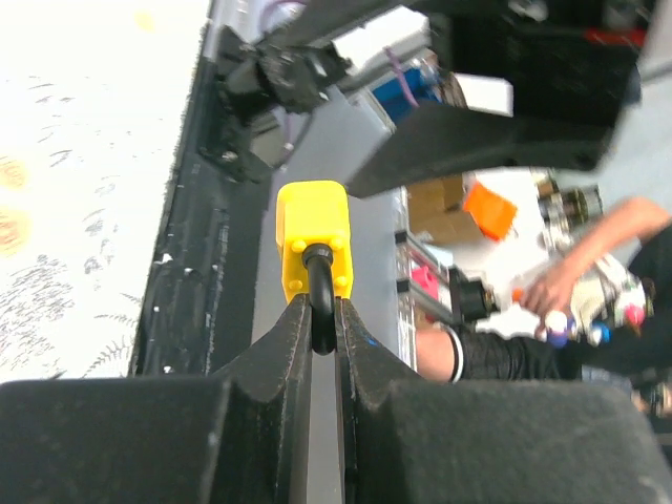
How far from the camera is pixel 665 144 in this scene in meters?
2.100

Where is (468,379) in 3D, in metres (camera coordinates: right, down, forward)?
(0.314, 0.275, 0.912)

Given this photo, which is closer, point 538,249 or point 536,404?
point 536,404

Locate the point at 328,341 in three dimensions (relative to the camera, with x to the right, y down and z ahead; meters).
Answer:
(0.000, 0.026, 0.126)

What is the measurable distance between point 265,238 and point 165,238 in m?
0.140

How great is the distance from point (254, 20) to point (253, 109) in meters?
0.195

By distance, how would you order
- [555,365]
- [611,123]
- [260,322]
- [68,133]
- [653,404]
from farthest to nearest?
[555,365] > [653,404] > [260,322] > [68,133] > [611,123]

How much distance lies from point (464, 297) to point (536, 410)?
102.5 centimetres

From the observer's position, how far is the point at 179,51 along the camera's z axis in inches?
17.41

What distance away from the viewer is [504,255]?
7.317ft

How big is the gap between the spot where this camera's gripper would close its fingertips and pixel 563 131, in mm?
141

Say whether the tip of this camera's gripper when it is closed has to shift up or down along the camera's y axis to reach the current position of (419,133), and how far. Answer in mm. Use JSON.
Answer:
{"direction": "up", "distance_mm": 82}

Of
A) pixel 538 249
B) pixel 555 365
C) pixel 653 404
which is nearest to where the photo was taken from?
pixel 653 404

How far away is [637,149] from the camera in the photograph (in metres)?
2.162

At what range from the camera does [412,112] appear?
226 mm

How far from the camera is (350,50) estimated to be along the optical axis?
0.417 meters

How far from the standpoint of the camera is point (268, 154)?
0.536m

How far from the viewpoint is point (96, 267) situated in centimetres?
31.8

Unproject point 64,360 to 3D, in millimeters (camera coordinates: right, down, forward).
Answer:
(-184, 73, 284)

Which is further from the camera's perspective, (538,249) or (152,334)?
(538,249)

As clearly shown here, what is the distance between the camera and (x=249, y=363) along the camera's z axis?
0.085 m

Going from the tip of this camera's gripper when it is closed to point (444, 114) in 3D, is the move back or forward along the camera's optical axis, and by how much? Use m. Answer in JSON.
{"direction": "forward", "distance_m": 0.070}

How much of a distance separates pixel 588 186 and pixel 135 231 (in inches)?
98.72

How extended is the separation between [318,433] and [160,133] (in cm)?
38.5

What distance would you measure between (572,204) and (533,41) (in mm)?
2453

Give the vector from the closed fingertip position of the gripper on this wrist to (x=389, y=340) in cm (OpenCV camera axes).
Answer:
(11.0, 13.2, 58.1)

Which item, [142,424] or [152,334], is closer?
[142,424]
